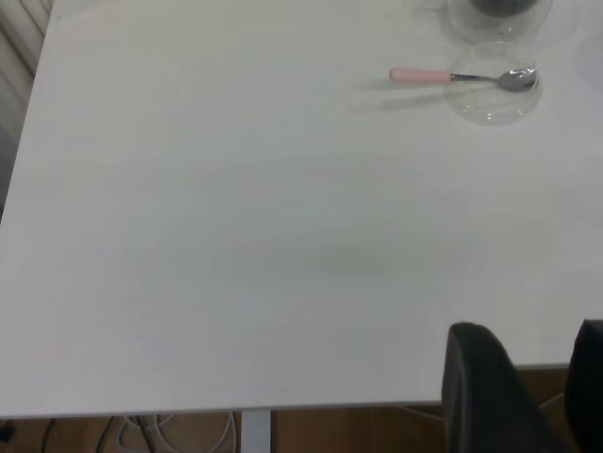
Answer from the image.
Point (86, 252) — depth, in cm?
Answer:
52.4 cm
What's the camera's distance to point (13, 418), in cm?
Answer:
46.8 cm
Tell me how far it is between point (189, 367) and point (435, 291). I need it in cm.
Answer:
21.2 cm
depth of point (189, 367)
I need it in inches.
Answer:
18.6 in
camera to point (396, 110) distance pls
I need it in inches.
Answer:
22.1 in
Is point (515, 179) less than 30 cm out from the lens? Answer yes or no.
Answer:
no
